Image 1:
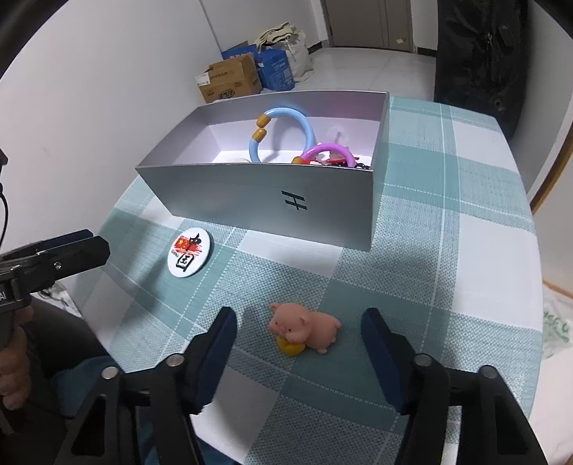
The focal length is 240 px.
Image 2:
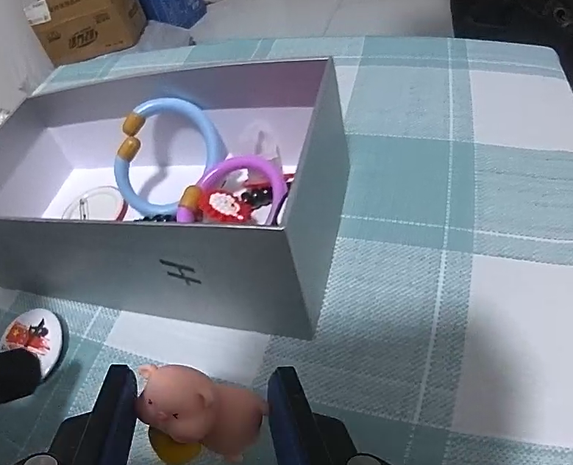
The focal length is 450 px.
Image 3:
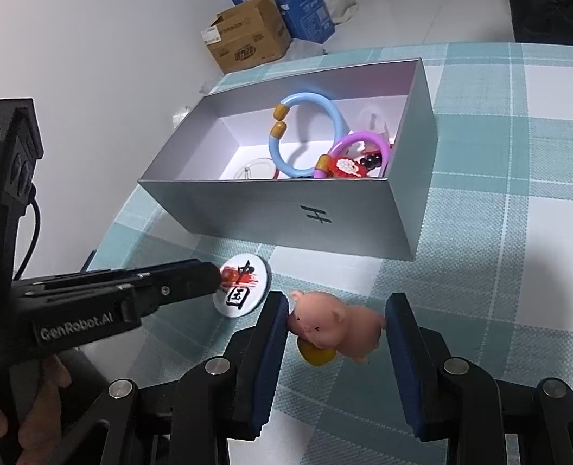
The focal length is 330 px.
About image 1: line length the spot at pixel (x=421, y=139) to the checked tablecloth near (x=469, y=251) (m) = 0.127
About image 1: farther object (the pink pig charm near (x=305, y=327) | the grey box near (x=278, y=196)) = grey box
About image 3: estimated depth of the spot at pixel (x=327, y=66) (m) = 0.330
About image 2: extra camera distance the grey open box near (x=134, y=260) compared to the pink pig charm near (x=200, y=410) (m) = 0.050
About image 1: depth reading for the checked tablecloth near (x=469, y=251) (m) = 0.121
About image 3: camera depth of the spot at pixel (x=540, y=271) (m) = 0.125
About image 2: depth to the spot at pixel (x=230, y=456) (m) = 0.114
